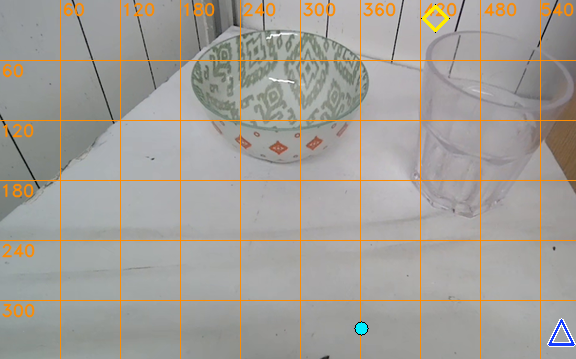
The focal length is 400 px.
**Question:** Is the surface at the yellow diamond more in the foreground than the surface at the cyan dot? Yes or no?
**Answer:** No

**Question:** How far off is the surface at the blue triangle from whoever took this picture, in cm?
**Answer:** 20.5cm

